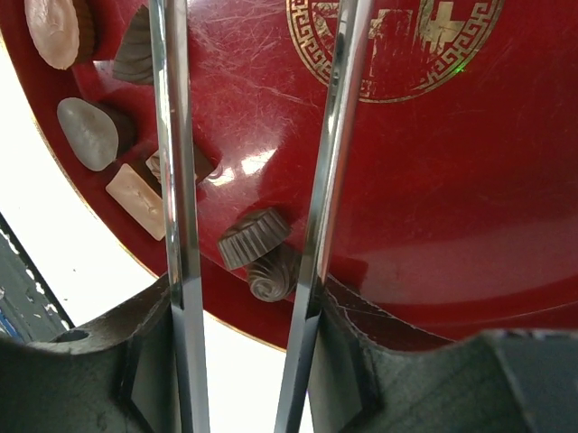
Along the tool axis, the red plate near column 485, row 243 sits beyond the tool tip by 0.010m.
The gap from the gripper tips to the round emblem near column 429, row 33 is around 0.102m.
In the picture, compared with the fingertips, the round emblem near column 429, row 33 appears higher.
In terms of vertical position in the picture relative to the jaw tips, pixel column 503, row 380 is further down.
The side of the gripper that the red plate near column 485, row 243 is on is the right.
